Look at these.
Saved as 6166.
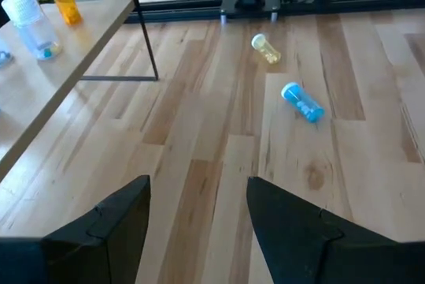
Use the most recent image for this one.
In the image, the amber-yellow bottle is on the left.
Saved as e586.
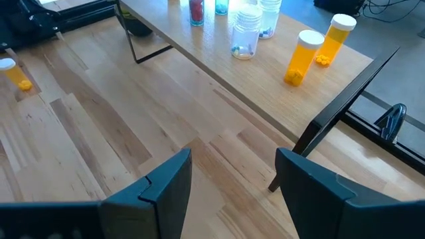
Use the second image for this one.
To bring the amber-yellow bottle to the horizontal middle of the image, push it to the left.
